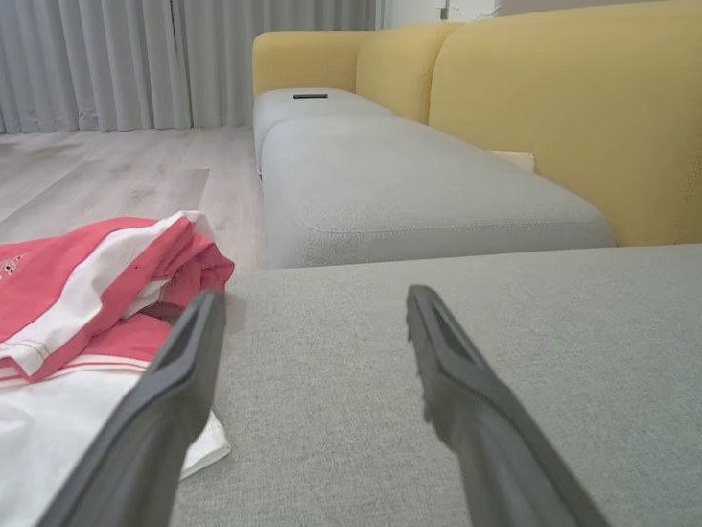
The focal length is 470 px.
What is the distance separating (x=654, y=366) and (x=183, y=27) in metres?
3.842

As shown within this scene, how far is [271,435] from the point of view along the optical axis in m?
0.280

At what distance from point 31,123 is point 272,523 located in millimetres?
4209

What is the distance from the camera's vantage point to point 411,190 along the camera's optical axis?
0.828 meters

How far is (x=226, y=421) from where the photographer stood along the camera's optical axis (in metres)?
0.289

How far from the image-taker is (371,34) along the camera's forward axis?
276.6 cm

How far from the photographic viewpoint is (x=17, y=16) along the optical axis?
3116mm

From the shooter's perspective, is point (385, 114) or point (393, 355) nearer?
point (393, 355)

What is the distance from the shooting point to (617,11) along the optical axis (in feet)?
3.073

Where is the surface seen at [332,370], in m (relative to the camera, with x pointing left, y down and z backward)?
(0.014, 0.076, -0.336)

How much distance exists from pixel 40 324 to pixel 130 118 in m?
3.813

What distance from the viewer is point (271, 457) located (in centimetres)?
26.6

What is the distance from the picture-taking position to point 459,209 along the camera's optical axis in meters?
0.785

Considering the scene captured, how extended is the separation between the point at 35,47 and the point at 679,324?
164.34 inches

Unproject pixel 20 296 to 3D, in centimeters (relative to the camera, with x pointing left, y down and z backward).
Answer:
(22.3, 2.2, -29.6)

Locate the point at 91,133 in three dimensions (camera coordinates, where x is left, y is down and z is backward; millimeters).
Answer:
(1985, -995, -3414)

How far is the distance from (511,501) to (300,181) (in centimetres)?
89.1

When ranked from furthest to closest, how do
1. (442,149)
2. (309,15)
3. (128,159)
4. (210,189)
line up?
(309,15) > (128,159) > (210,189) > (442,149)

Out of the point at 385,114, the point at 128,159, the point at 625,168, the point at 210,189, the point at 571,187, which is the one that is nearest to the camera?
the point at 625,168

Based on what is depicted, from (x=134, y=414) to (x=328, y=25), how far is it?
4.009m

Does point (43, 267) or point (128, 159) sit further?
point (128, 159)

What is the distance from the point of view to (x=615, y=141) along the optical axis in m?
0.870

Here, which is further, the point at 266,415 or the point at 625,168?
the point at 625,168
